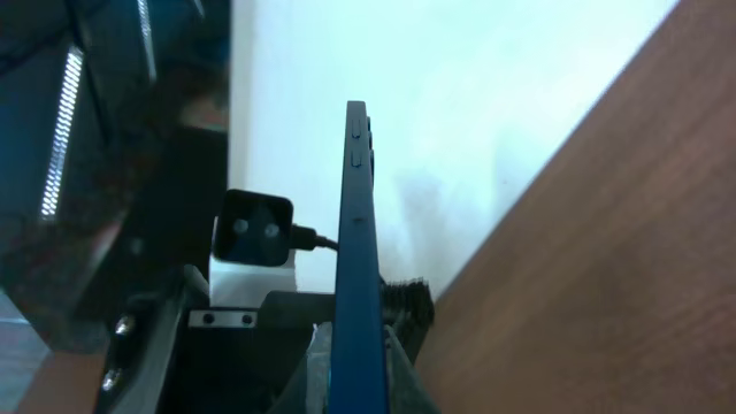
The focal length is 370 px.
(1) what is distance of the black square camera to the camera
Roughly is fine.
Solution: About 9 in
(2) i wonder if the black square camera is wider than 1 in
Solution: Yes
